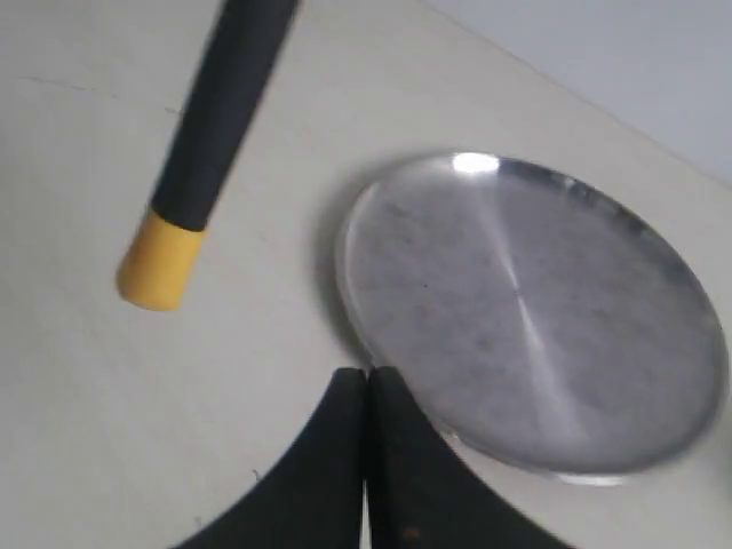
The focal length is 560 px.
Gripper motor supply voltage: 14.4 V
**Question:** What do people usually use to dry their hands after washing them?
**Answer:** A towel

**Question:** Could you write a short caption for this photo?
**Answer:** A shiny metal plate and a black-and-yellow object rest on a pale surface in front of a robot's gripper.

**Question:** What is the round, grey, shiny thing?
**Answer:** It looks like a metal plate or shallow tray.

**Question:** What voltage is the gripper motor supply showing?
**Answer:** 14.4 V

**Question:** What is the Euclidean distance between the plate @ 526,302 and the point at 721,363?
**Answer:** Best guess: 0.123 m.

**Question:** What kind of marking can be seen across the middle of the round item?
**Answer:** A pale streak of reflected light runs across its smooth grey surface.

